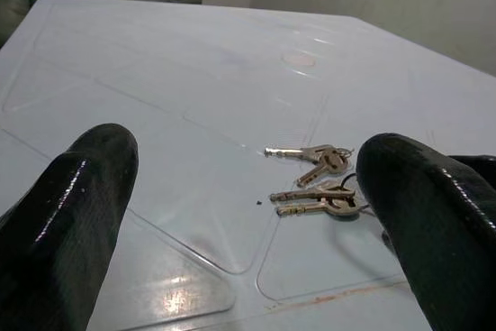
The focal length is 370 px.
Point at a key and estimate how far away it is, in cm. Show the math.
Pixel: (338, 206)
Edges: (277, 206), (359, 206)
Size in the image = 359 - 277 = 82 px
Actual size ≈ 5.2 cm
Depth = focal length · actual size / size in the image = 370 · 5.2 / 82 = 23.5 cm
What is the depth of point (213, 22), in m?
0.708
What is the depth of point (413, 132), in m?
0.355
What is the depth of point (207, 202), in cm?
22.1
